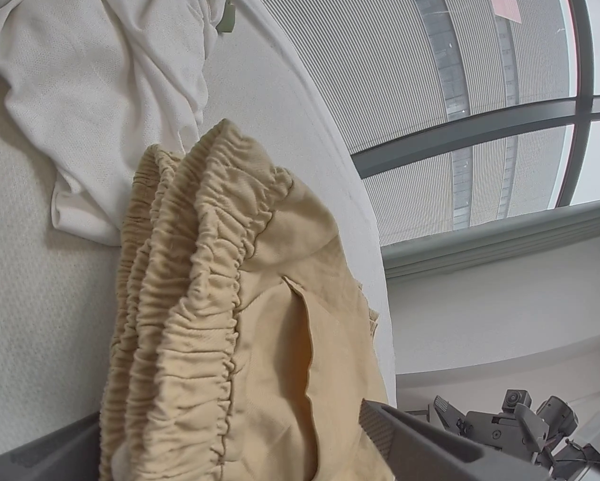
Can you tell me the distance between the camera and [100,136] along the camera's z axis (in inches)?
2.85

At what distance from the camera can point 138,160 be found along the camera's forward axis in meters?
0.089

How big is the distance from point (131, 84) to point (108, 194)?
0.055 meters

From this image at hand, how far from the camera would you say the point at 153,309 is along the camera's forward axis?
0.178 ft

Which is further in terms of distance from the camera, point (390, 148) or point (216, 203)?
point (390, 148)

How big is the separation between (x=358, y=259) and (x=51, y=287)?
539 mm

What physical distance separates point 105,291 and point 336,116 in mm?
1372

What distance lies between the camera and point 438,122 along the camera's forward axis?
1278 mm

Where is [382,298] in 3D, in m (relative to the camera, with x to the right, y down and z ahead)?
(0.299, 0.196, 0.862)

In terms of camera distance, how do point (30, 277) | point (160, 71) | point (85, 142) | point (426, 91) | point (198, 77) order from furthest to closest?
point (426, 91) → point (198, 77) → point (160, 71) → point (85, 142) → point (30, 277)

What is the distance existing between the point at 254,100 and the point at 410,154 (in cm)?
127.1

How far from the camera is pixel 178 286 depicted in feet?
0.194

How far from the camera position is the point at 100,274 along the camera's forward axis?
68mm

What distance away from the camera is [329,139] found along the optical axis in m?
0.658

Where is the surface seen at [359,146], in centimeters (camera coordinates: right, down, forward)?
(34.5, -53.1, 139.9)

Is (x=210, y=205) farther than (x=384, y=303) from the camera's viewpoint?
No

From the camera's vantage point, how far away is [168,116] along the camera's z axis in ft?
0.331

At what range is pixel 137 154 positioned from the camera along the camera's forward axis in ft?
0.291

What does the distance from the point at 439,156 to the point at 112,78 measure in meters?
1.564

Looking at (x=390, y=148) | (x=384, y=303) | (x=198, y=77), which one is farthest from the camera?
(x=390, y=148)

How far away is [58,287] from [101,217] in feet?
0.099

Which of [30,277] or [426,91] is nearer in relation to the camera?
[30,277]

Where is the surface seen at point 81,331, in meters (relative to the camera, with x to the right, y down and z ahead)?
(-0.070, 0.027, 0.055)
